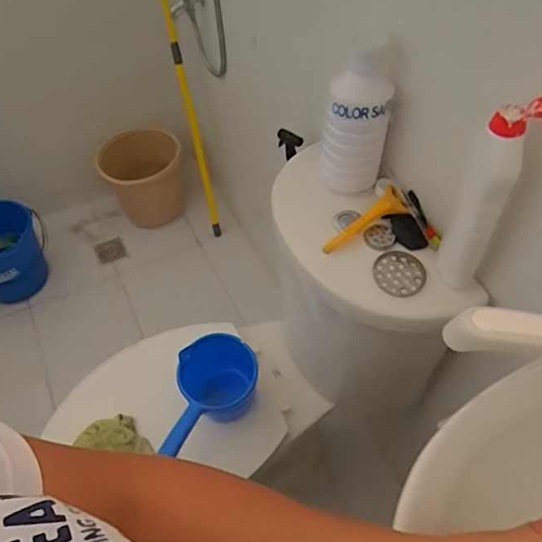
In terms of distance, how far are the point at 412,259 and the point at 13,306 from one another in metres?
1.36

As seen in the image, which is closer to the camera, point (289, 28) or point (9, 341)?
point (289, 28)

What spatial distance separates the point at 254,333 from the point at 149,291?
2.721 ft

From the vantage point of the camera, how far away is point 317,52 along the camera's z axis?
4.160 feet

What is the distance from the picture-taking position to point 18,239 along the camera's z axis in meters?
1.56

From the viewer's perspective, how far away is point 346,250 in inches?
28.49

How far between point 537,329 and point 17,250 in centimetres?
152.7

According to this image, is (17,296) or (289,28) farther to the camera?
(17,296)

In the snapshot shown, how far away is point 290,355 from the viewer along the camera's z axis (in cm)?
105.6

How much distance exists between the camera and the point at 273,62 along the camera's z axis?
1.30m

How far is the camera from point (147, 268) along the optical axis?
1.80 meters

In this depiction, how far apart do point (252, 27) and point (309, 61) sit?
7.05 inches

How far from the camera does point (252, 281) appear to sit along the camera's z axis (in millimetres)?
1787

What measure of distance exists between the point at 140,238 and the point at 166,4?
786 millimetres

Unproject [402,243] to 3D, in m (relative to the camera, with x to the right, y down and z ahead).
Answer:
(0.194, -0.041, 0.736)

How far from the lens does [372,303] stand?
2.284 feet

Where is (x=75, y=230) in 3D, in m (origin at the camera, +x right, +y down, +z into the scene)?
(-0.710, -0.147, 1.784)

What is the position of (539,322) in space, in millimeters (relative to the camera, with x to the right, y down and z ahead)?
(189, 36, 355)

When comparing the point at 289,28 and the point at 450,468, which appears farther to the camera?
the point at 289,28

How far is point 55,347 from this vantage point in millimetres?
1642

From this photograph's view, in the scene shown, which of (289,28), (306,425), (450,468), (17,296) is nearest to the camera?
(450,468)

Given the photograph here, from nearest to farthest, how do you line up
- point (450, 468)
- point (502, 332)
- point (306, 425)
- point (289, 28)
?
point (502, 332), point (450, 468), point (306, 425), point (289, 28)

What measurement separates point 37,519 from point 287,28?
1.22 metres
